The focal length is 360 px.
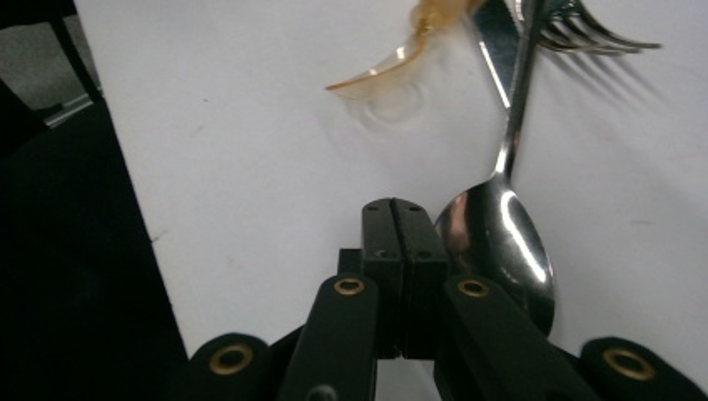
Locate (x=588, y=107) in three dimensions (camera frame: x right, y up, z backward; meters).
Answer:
(0.079, 0.031, -0.122)

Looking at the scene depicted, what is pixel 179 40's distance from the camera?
168mm

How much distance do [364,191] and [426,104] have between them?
0.132 feet

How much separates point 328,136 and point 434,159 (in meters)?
0.040

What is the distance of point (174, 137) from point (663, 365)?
15.7 centimetres

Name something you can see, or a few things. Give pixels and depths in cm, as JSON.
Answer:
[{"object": "steel spoon", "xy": [500, 238], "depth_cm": 8.9}]

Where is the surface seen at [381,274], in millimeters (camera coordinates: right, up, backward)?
(5, -15, -71)

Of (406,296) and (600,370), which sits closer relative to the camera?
(600,370)

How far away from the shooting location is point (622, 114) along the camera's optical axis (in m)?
0.119

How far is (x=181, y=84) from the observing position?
15.7 centimetres

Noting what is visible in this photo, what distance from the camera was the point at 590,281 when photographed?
3.96 inches

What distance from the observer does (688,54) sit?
12.4cm

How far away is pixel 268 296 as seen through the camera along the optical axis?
114 millimetres

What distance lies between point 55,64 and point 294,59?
4.530 feet

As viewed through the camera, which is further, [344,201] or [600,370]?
[344,201]

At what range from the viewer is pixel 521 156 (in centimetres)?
11.9

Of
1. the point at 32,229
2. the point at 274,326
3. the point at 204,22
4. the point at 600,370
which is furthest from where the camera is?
the point at 32,229

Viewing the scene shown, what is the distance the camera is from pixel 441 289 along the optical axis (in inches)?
2.68
